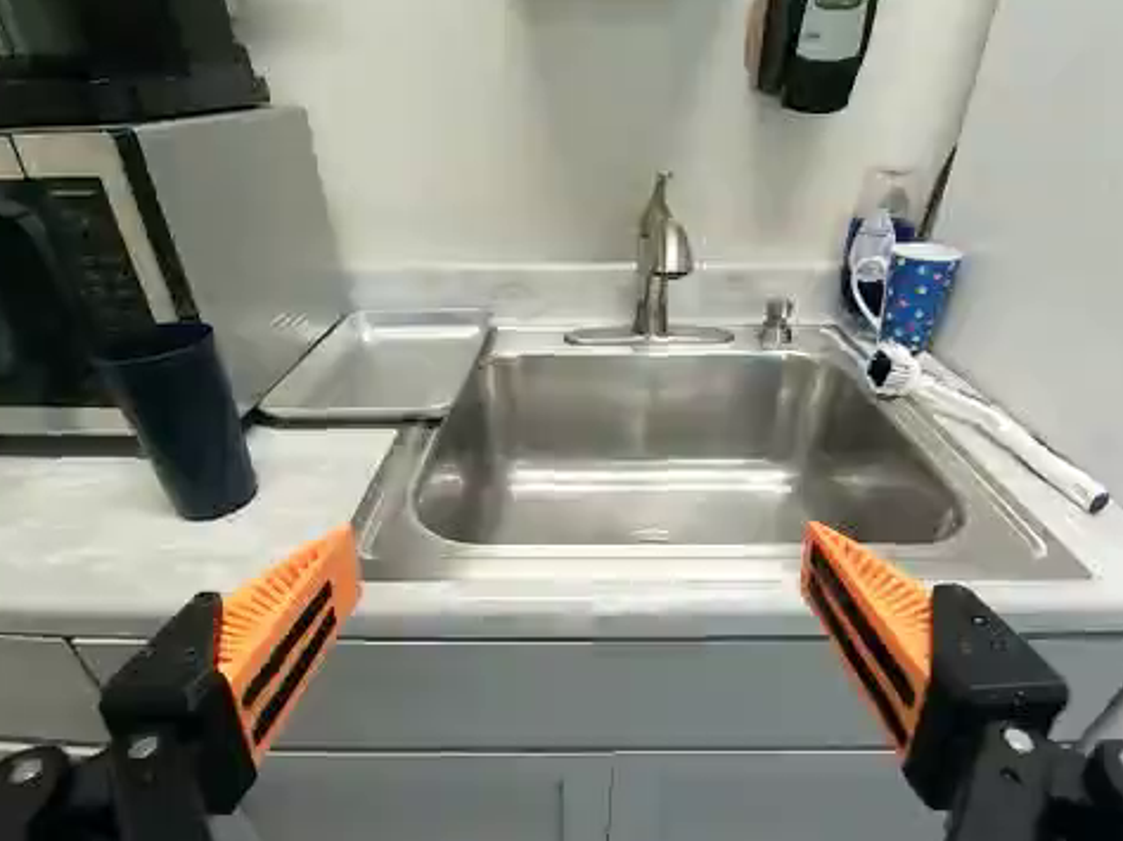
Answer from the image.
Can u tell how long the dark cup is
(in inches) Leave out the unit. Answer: 6.7
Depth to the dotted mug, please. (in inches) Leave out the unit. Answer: 28.0
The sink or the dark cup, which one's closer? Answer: dark cup
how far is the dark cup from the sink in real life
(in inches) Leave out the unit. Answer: 24.3
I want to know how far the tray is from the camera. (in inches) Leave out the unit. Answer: 29.1
